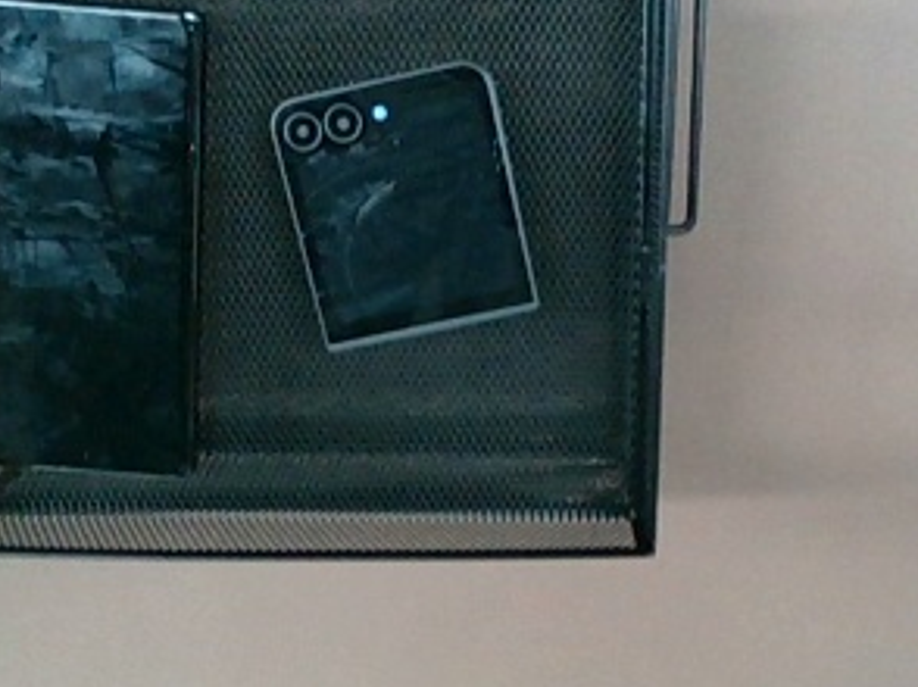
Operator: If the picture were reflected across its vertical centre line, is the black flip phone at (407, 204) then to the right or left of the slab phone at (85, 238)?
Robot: left
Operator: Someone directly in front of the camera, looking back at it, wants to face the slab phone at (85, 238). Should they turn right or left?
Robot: right
